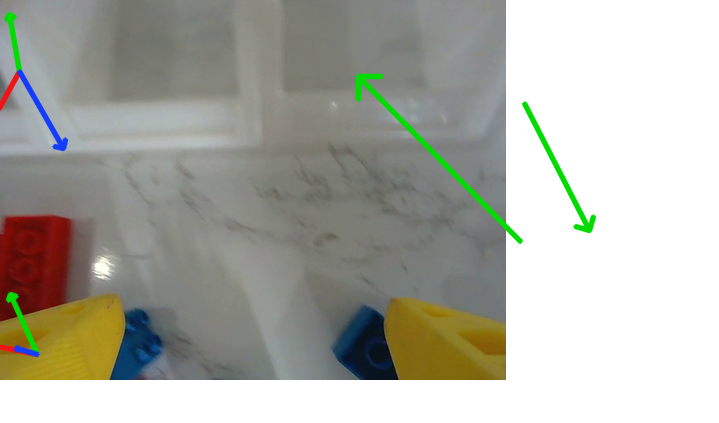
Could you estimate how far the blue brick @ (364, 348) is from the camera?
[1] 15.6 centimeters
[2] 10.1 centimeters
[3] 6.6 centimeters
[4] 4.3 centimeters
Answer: [1]
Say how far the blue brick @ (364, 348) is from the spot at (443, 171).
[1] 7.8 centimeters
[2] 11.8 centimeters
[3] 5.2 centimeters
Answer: [2]
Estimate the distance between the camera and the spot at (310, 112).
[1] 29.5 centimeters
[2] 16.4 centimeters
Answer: [2]
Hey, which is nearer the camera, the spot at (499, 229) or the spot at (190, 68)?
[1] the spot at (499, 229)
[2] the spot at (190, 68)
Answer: [1]
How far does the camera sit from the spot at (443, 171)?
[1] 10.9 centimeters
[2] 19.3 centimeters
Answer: [2]
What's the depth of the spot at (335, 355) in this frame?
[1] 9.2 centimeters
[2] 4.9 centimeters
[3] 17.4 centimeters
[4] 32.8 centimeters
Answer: [3]
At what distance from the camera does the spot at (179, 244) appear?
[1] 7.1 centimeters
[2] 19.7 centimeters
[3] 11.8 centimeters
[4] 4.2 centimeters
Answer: [2]
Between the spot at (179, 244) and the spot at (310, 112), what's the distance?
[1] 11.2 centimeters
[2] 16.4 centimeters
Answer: [1]
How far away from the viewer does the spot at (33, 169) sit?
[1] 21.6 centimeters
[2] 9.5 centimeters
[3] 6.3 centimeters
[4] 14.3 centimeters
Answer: [1]
